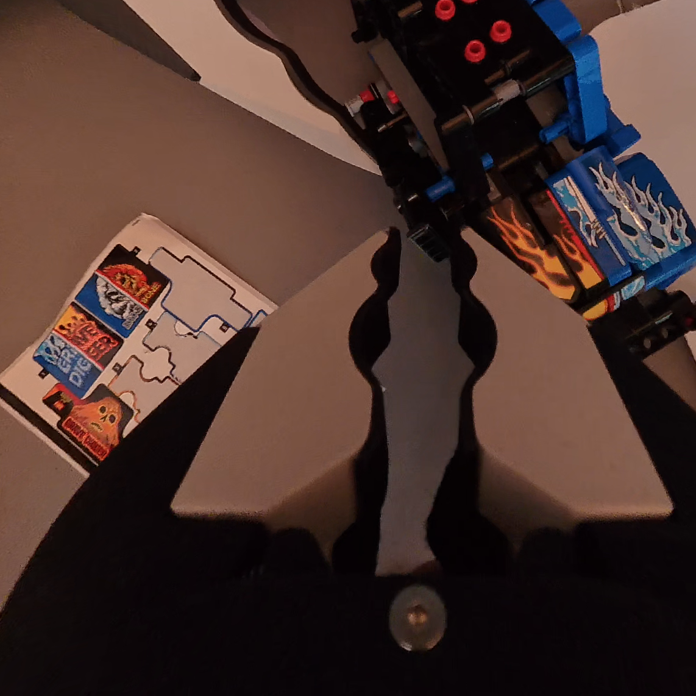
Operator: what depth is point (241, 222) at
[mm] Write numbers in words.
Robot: Two hundred thirty-five millimetres
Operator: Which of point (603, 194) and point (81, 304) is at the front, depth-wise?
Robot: Point (603, 194)
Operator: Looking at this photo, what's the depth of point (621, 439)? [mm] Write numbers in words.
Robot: Seventy millimetres
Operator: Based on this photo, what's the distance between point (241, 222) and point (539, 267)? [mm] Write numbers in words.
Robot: One hundred forty-eight millimetres
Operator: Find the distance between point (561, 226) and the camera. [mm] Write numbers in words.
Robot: One hundred thirty-six millimetres
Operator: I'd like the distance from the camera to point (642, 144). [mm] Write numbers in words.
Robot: One hundred eighty-seven millimetres
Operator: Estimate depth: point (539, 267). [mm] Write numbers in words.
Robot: One hundred thirty-nine millimetres
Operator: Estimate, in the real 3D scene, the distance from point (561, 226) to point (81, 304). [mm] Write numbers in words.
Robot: Two hundred seventeen millimetres
